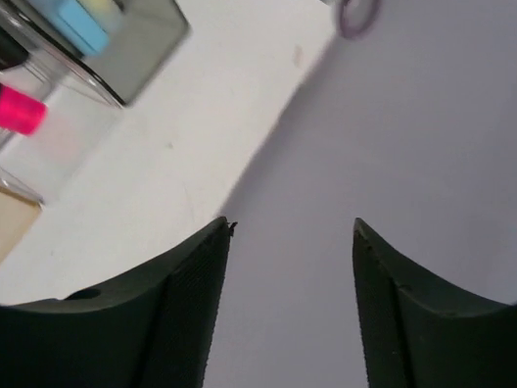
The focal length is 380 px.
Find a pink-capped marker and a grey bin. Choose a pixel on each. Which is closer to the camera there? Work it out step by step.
Pink-capped marker: pixel (16, 109), depth ~ 24.6 cm
Grey bin: pixel (137, 50), depth ~ 28.7 cm
Depths: 24.6 < 28.7
Answer: pink-capped marker
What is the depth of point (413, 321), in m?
0.067
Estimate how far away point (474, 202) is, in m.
0.545
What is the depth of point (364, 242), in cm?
12.1
